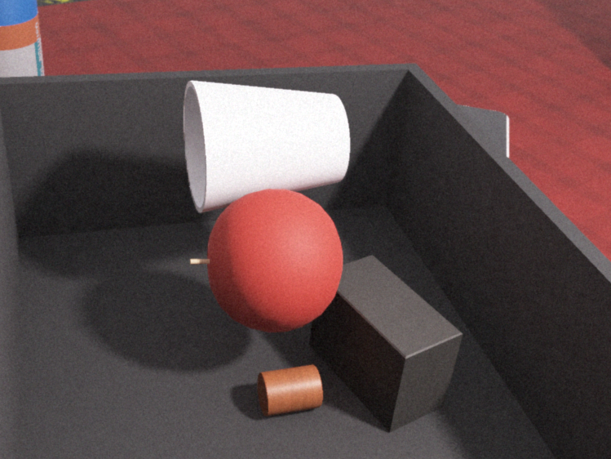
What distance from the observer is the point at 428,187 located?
563mm

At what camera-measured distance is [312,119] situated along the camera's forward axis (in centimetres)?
44.6

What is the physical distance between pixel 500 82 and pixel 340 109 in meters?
0.480

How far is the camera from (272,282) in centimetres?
40.1

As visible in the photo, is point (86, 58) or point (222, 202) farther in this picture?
point (86, 58)

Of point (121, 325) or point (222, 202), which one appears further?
point (121, 325)

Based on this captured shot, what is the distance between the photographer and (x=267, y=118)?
43.5 cm

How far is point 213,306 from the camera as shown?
52.1 centimetres

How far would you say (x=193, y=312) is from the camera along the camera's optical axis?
1.690ft

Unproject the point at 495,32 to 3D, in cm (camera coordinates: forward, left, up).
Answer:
(101.7, -24.2, 25.1)

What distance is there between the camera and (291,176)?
0.448 meters

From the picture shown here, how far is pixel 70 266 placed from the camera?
54.3 cm

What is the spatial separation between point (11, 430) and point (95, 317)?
0.448 feet

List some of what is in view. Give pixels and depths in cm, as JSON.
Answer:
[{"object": "box", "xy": [386, 344], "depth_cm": 42.5}, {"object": "cylinder", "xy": [290, 389], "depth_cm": 43.7}, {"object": "cup", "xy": [260, 141], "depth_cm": 43.1}]

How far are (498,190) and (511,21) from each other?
655mm

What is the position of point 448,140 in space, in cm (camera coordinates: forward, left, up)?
(52.8, -9.5, 5.9)

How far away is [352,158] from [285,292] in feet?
0.744

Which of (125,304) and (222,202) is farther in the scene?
(125,304)
